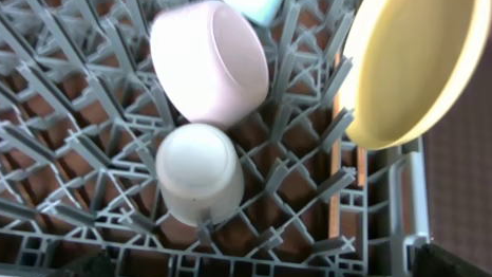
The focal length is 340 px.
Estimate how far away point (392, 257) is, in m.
0.285
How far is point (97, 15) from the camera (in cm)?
37.6
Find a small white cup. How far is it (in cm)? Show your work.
Pixel: (200, 173)
Edge pixels: (190, 124), (207, 211)
Apparent size = sqrt((207 - 190)**2 + (211 - 124)**2) = 89 px
Actual size ~ 6.5 cm
Distance from the camera = focal length * actual size / apparent size = 340 * 6.5 / 89 = 24.8 cm
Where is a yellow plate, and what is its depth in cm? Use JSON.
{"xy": [420, 26], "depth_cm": 30.1}
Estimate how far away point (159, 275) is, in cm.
30.8
